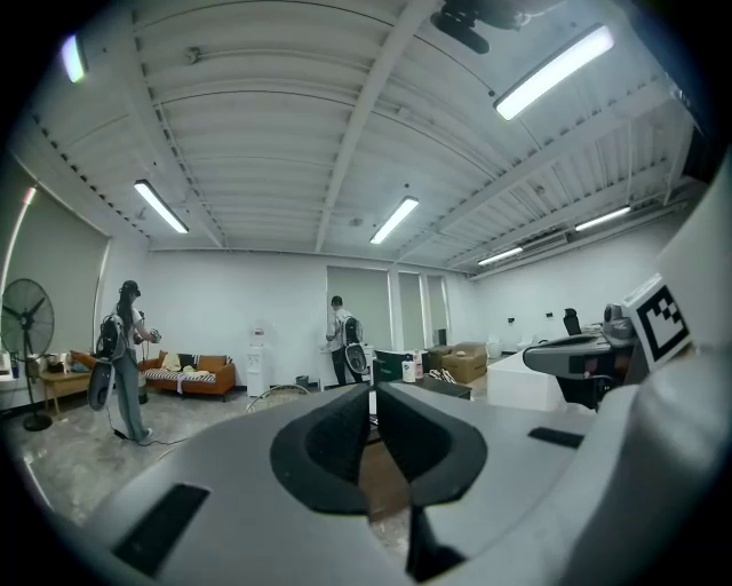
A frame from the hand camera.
The camera is separated from the point at <370, 341> by 3.67 meters.
Comparing the point at <312, 254> and the point at <238, 301>, the smaller distance from the camera belongs to the point at <238, 301>.
Measured from the camera, the point at <450, 353> sits behind the point at <460, 207> by 1.08 meters.
From the viewpoint of this photo, the point at <431, 203> is 2.24 meters away.
In this image, the depth of the point at <228, 270> is roughly 2.76 meters.
The real-world distance between the point at <370, 341> and the point at <450, 353> is approximately 1.73 meters.
